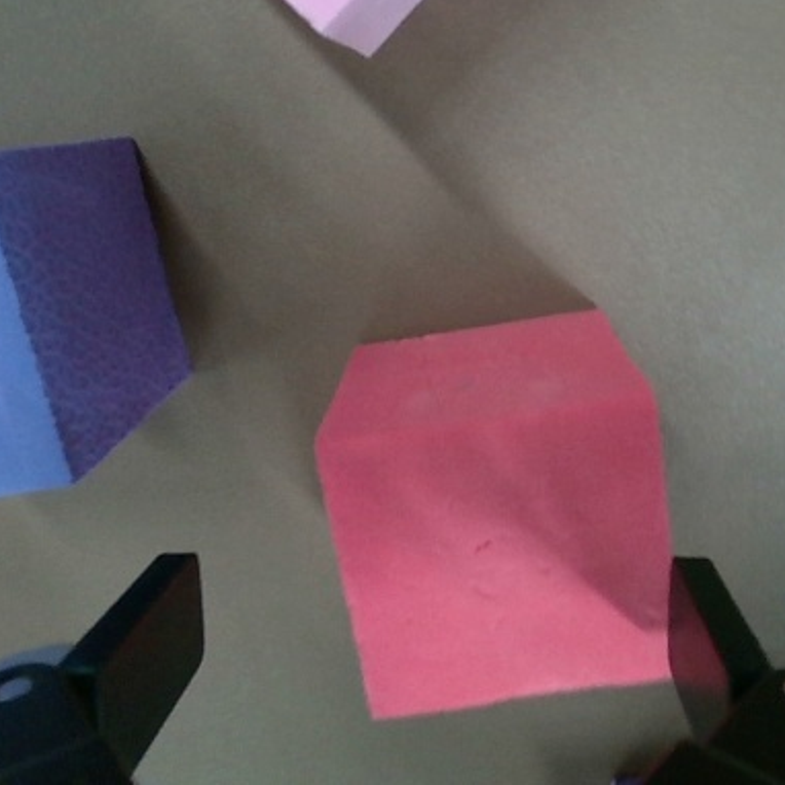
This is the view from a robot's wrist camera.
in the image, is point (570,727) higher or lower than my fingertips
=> lower
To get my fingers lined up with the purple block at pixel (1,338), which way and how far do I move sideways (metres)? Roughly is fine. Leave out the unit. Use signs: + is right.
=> -0.07
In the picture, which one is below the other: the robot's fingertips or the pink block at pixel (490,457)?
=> the robot's fingertips
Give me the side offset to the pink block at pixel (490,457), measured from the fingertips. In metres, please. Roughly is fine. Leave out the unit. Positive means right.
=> +0.01
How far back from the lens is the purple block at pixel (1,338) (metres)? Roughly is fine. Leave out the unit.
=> 0.13
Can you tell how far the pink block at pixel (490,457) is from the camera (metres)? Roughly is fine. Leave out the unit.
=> 0.14
